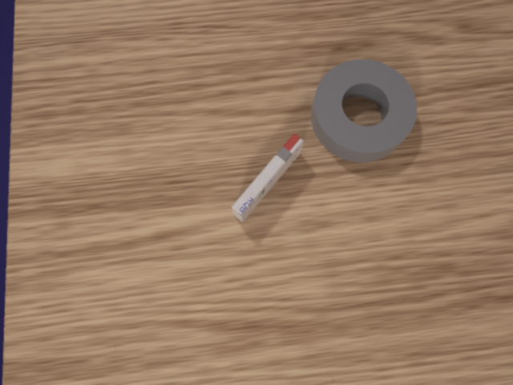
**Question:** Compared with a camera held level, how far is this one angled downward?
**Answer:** around 75 deg

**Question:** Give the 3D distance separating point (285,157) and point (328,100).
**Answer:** around 53 mm

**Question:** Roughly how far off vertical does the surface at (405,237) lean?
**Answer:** around 90 deg

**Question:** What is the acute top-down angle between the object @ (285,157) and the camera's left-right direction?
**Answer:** around 51 deg

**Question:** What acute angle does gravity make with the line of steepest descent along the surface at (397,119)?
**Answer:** around 90 deg

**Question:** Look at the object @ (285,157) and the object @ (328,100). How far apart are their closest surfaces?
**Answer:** around 17 mm

